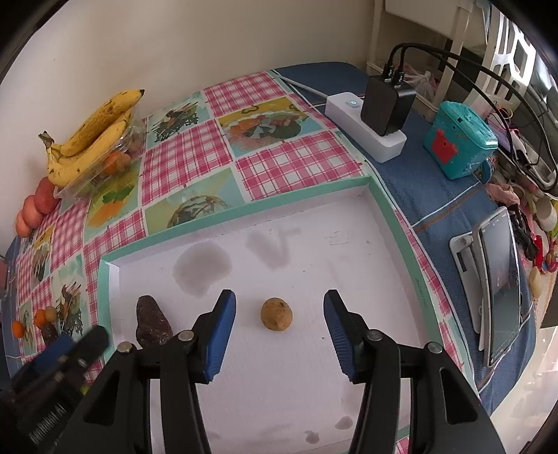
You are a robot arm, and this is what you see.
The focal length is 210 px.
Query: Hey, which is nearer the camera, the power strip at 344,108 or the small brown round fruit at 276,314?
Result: small brown round fruit
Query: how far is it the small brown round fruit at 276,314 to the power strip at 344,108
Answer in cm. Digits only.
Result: 25.3
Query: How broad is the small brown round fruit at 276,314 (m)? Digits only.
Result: 0.024
